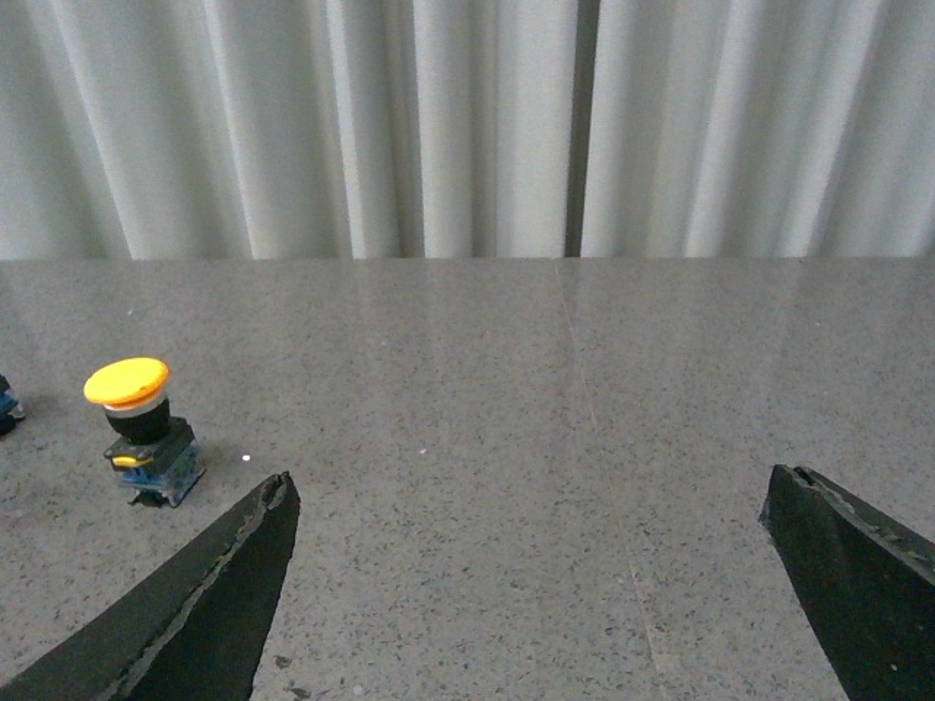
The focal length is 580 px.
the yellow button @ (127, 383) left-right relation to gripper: left
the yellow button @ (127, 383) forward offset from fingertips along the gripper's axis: 16.9 cm
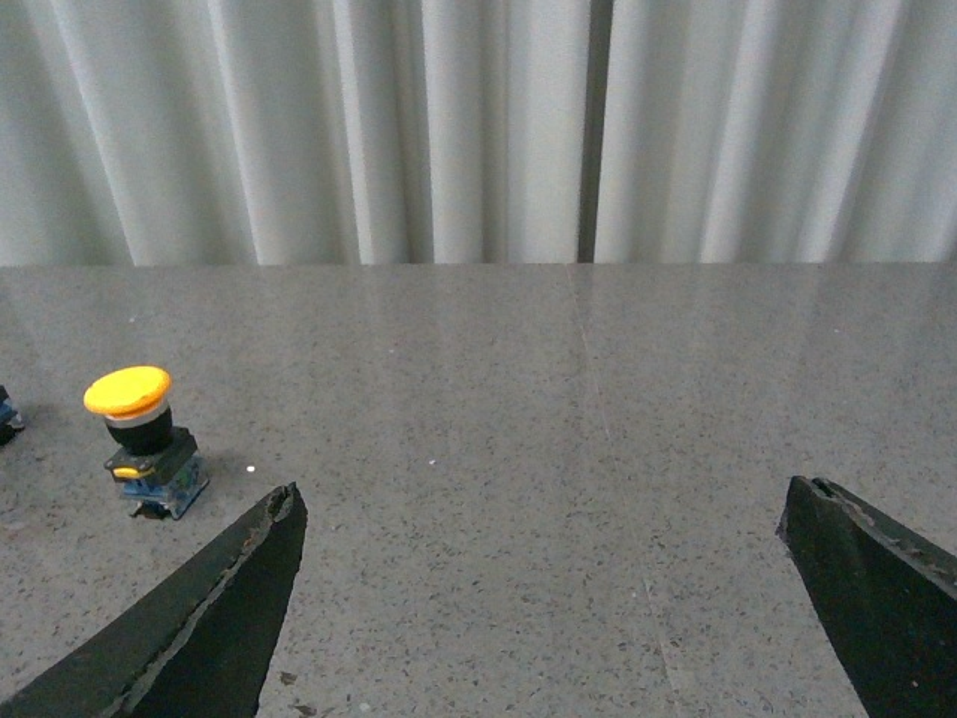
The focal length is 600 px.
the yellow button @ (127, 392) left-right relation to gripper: left
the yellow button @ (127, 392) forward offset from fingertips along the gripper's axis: 16.9 cm
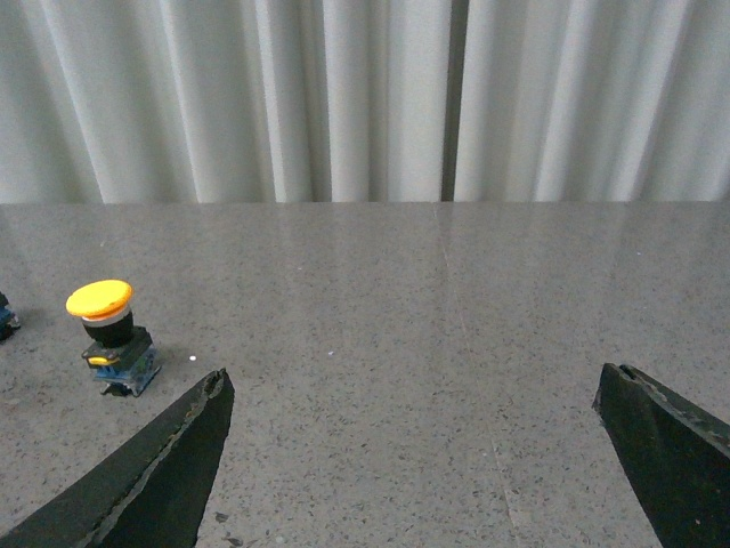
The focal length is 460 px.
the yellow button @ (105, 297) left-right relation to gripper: left
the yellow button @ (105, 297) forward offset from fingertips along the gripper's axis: 17.3 cm
